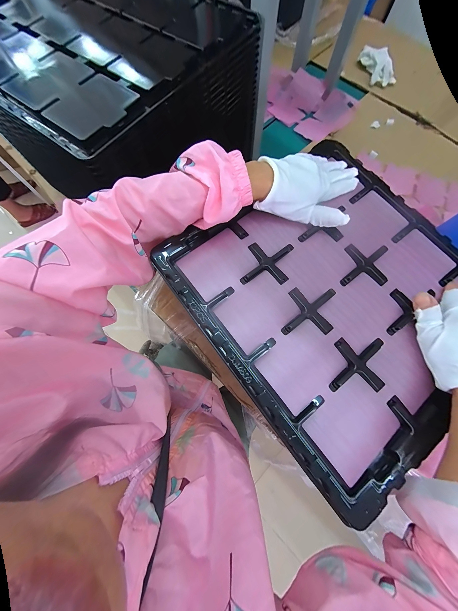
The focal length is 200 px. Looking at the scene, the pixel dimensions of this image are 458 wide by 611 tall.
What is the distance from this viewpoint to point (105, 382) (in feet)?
0.72

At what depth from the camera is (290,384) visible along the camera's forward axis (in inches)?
9.10

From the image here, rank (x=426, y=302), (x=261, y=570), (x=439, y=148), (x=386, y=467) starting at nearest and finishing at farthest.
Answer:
1. (x=261, y=570)
2. (x=386, y=467)
3. (x=426, y=302)
4. (x=439, y=148)

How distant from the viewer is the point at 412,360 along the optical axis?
24.0 cm

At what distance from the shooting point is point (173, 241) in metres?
0.26

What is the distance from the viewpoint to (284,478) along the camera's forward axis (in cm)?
92.7

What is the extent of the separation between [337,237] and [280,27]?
890 mm

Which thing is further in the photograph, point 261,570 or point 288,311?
point 288,311

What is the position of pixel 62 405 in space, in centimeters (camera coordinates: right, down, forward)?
(-13.1, 7.8, 15.7)

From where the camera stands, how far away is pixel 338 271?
0.884ft

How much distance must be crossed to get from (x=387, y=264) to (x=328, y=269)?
0.08 meters

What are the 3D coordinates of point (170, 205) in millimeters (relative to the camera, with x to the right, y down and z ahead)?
(-66, -112, 226)

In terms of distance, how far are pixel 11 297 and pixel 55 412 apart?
0.09m

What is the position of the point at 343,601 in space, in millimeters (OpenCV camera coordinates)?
(86, 221, 150)

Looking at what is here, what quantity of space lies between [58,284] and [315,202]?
0.987 ft

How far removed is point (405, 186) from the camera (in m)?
0.50

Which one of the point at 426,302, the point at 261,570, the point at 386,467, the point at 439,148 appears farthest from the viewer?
the point at 439,148

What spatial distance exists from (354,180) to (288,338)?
0.26 metres

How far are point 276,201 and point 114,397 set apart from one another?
296 millimetres

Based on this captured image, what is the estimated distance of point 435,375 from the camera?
0.703 ft

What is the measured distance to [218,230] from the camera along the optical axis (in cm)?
27.5

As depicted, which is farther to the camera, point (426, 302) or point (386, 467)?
point (426, 302)
